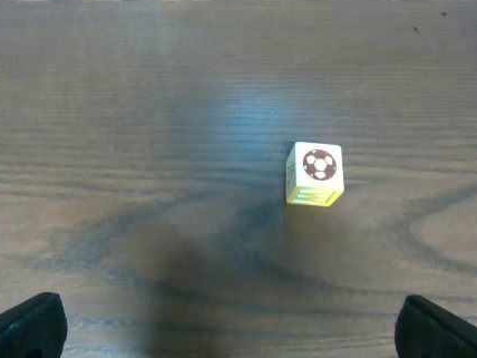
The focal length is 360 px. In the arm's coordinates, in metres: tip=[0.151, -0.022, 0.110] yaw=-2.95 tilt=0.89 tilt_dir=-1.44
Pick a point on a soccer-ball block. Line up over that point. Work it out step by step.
Soccer-ball block: at (315, 174)
Where the gripper would land: (210, 333)
Error right in the picture ≈ 0.061 m
Error up in the picture ≈ 0.088 m
Picture right, in the arm's axes = (cos(yaw), sin(yaw)) = (cos(-2.95), sin(-2.95)) = (-0.982, -0.190)
Picture up, in the arm's axes = (-sin(yaw), cos(yaw)) = (0.190, -0.982)
Move = error right × picture right + error up × picture up = 0.061 × (-0.982, -0.190) + 0.088 × (0.190, -0.982) = (-0.043, -0.098) m
Target = tip + move = (0.151, -0.022) + (-0.043, -0.098) = (0.108, -0.120) m
Length of the move = √((-0.043)² + (-0.098)²) = 0.107 m
Lined up to begin with (within 0.02 m)? 0.107 ≥ 0.02, so no
